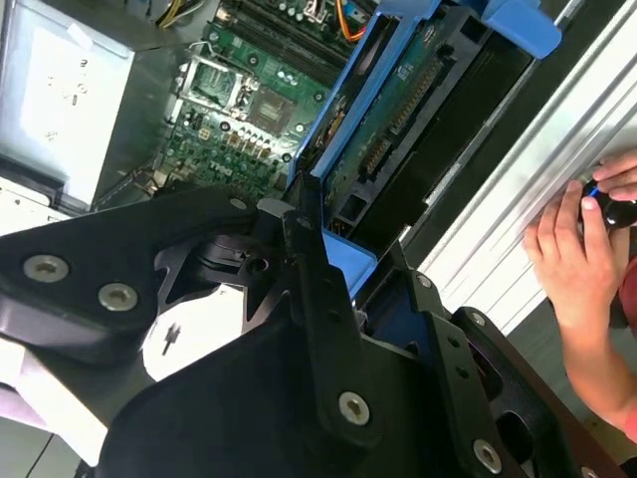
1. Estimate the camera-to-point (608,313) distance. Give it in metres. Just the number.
0.517
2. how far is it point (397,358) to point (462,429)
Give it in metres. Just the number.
0.021
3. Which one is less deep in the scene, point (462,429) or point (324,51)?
point (462,429)
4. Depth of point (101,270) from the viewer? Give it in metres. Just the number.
0.070
